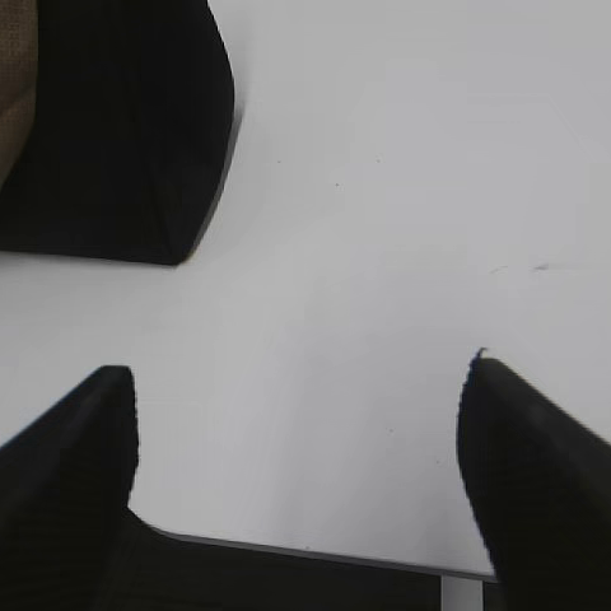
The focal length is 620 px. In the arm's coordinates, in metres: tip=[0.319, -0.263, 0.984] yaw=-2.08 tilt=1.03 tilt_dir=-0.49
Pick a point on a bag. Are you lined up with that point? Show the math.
Bag: at (116, 175)
Where the gripper would land, going straight down: (313, 591)
Error right in the image ~ -0.105 m
Error up in the image ~ 0.207 m
Image right, in the arm's axes = (cos(yaw), sin(yaw)) = (cos(-2.08), sin(-2.08)) = (-0.487, -0.873)
Image up, in the arm's axes = (-sin(yaw), cos(yaw)) = (0.873, -0.487)
Move = error right * image right + error up * image up = -0.105 * (-0.487, -0.873) + 0.207 * (0.873, -0.487) = (0.232, -0.009) m
New position = tip + move = (0.319, -0.263) + (0.232, -0.009) = (0.551, -0.272) m
Distance to move = sqrt(0.232**2 + (-0.009)**2) = 0.232 m
Lined up (within 0.02 m)? 0.232 >= 0.02, so no
